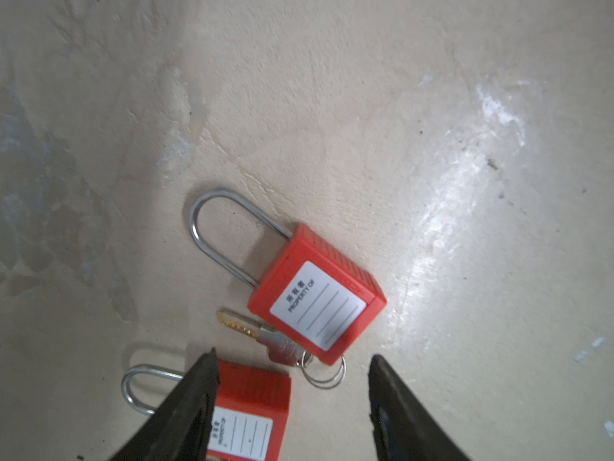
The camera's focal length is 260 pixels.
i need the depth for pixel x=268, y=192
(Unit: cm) 11.5
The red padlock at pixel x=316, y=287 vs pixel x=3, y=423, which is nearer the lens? red padlock at pixel x=316, y=287
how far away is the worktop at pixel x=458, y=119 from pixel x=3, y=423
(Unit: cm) 30.1
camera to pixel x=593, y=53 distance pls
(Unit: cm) 10.1
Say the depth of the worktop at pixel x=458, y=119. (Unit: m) 0.107
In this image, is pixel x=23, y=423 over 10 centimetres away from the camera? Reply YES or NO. YES
